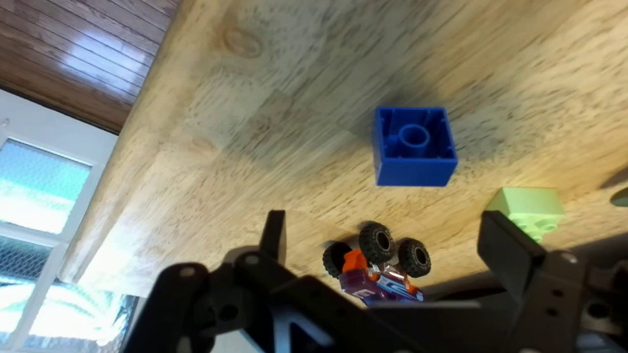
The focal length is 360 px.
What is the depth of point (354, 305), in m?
0.088
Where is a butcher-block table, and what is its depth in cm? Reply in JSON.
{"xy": [221, 162], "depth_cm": 20.5}
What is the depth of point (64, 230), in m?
1.355
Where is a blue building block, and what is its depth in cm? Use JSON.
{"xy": [415, 147], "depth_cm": 15.2}
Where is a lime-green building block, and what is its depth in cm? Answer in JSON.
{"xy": [532, 202], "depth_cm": 21.3}
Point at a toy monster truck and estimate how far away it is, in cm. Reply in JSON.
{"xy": [376, 282], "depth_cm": 24.9}
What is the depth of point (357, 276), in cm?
24.8
